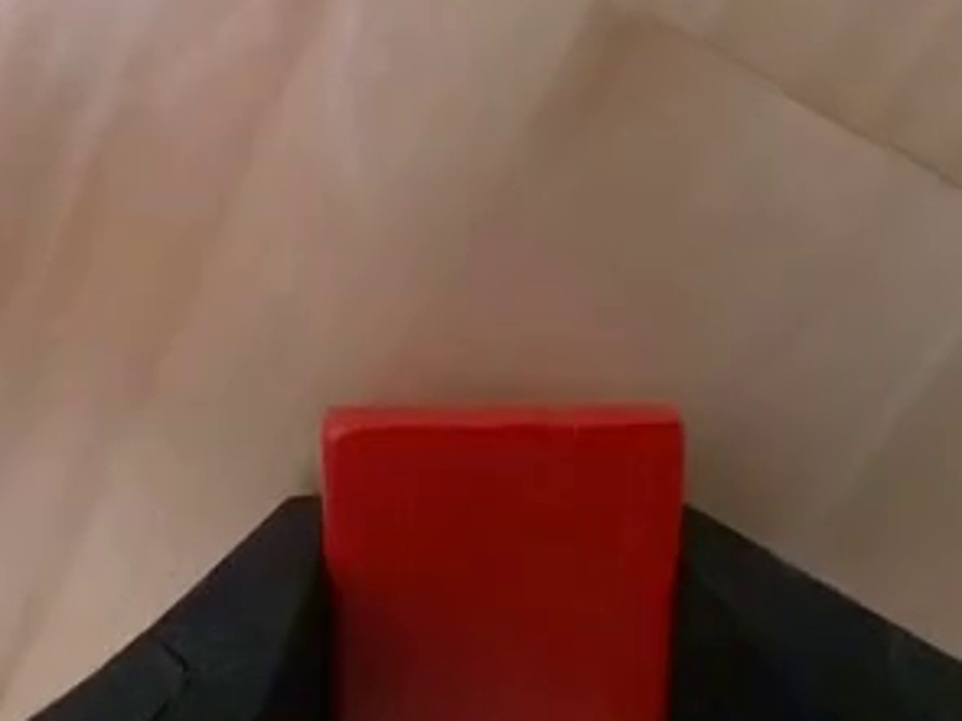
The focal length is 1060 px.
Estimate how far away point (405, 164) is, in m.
0.090
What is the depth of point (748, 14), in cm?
8.4
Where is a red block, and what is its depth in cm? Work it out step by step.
Pixel: (500, 510)
Endpoints: (337, 619), (670, 619)
Size in pixels = 670 - 337 = 333 px
Actual size ~ 2.8 cm
Distance from the camera = focal length * actual size / size in pixels = 1060 * 2.8 / 333 = 8.9 cm
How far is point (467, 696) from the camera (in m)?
0.088
